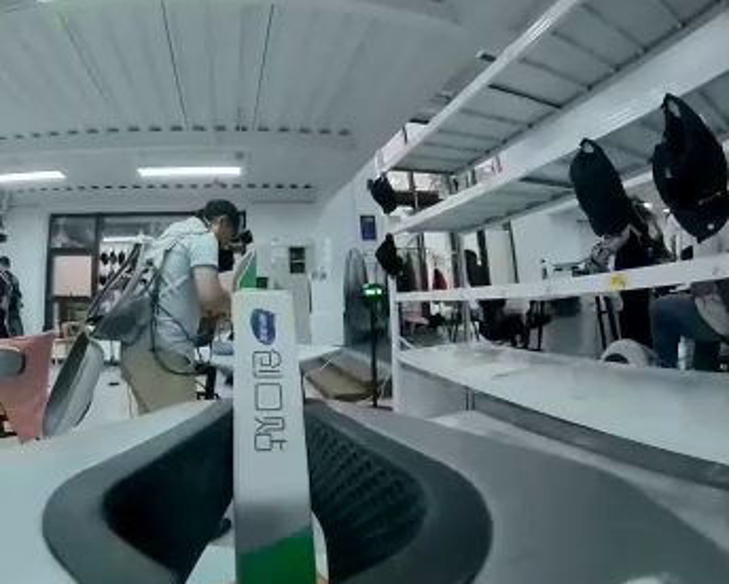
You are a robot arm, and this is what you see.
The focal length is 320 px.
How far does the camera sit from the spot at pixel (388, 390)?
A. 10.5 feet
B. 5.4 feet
A. 10.5 feet
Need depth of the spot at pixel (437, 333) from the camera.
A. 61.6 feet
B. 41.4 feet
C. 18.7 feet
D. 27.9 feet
C. 18.7 feet
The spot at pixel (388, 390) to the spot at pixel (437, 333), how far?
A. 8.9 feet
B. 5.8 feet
A. 8.9 feet
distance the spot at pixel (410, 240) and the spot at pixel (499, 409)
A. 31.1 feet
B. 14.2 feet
B. 14.2 feet
